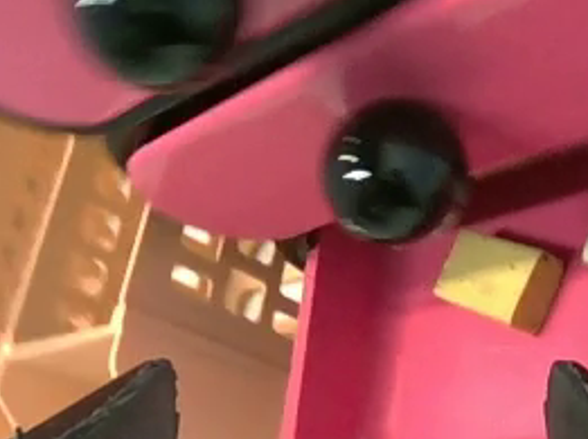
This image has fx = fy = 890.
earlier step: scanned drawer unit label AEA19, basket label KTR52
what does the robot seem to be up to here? it seems to be opening or closing a pink drawer with a block inside.
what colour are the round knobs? shiny black
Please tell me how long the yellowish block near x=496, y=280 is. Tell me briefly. It comes to about 1.3 inches.
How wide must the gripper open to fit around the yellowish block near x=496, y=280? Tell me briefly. I'd estimate 0.9 inches.
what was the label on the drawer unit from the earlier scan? AEA19
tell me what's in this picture a close-up of a pink drawer unit with round black knobs, a yellowish block inside the open drawer, and an orange-tan plastic basket with holes beside it.
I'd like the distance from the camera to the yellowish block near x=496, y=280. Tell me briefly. Roughly 9.5 inches from the viewpoint.
